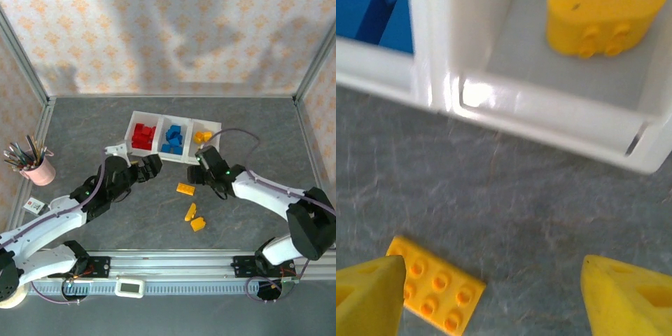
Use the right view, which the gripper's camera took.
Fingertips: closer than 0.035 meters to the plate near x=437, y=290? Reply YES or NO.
NO
